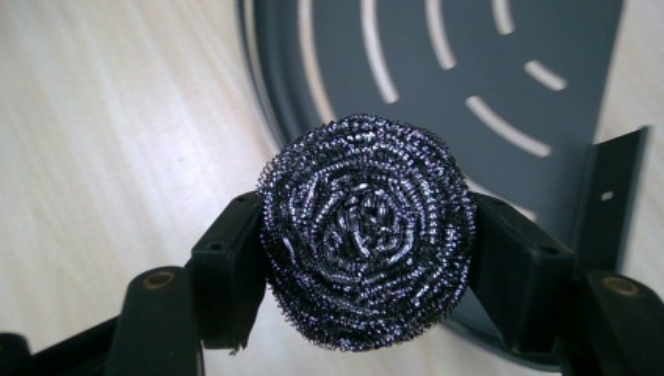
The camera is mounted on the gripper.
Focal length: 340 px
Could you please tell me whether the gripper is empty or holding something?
Holding something
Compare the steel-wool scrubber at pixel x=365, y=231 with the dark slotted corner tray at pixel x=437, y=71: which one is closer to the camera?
The steel-wool scrubber.
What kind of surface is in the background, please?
A pale, wood-grain surface
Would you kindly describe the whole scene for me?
A black gripper holds a round, shiny scrubber made of coiled metal strands between its two fingers. Behind it, a dark piece with curved slots and a rounded edge lies on a light wood-grain surface.
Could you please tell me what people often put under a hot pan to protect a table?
A trivet
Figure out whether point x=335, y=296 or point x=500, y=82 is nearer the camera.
Point x=335, y=296.
